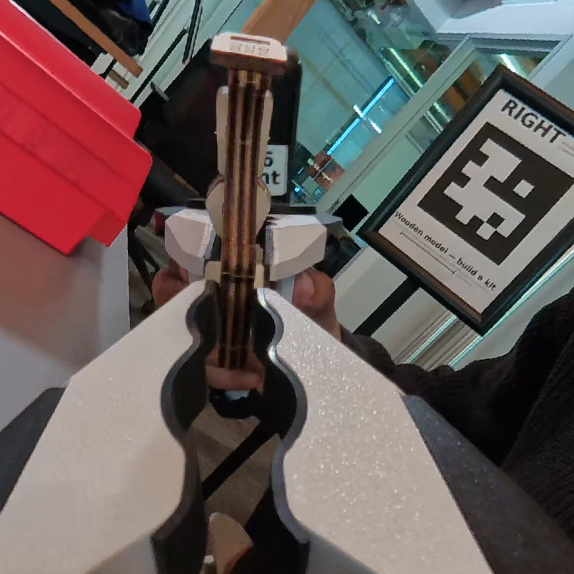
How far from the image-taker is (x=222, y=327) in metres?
0.140

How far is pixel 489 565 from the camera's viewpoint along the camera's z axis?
65mm

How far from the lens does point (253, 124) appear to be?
12.7cm

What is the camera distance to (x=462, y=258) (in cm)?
82.4

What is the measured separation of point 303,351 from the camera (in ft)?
0.346

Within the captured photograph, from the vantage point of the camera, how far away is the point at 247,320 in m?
0.140

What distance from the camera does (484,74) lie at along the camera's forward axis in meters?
4.163
